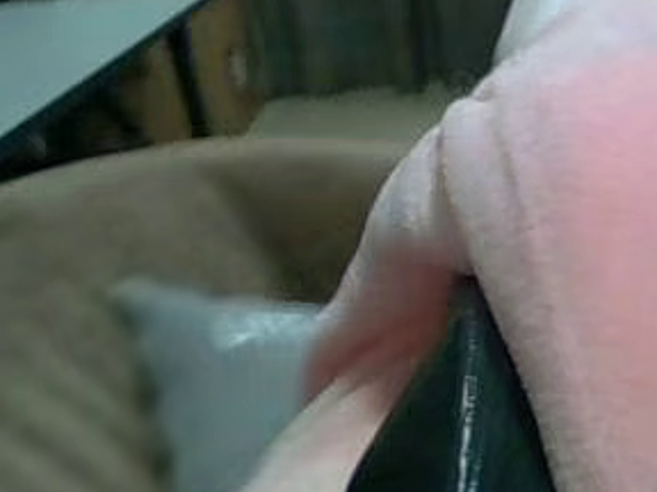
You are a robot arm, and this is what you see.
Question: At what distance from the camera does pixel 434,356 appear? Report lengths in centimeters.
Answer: ~7.0cm.

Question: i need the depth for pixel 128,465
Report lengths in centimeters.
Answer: ~56.4cm.

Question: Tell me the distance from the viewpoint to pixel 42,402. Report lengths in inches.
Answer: ~22.1in.

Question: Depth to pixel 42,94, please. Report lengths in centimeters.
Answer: ~96.7cm.

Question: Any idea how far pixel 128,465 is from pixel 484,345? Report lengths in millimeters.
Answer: ~523mm.

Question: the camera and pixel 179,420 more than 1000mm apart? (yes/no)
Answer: No.

